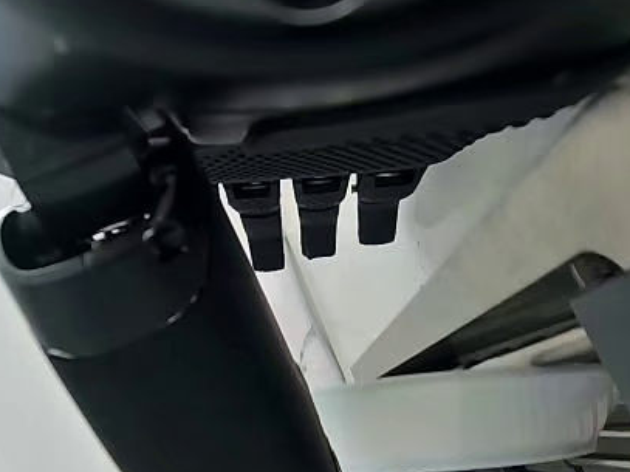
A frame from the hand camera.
<question>Estimate the real-world distance between the spot at pixel [369, 440] and the spot at pixel [429, 392]. Use a full sentence.</question>
<answer>The Euclidean distance from the spot at pixel [369, 440] to the spot at pixel [429, 392] measures 25 millimeters.</answer>
<question>The spot at pixel [260, 299] is how far from the camera? Use a full sentence.</question>
<answer>In this image, the depth of the spot at pixel [260, 299] is roughly 78 millimeters.</answer>
<question>Is the spot at pixel [133, 440] further back in the scene than the spot at pixel [429, 392]? Reply YES or NO.</question>
<answer>NO.</answer>
<question>Can you tell me which is farther away, the spot at pixel [618, 311] or the spot at pixel [369, 440]? Use a full sentence.</question>
<answer>Checking the spot at pixel [618, 311] against the spot at pixel [369, 440], the farther from the camera turns out to be the spot at pixel [369, 440].</answer>
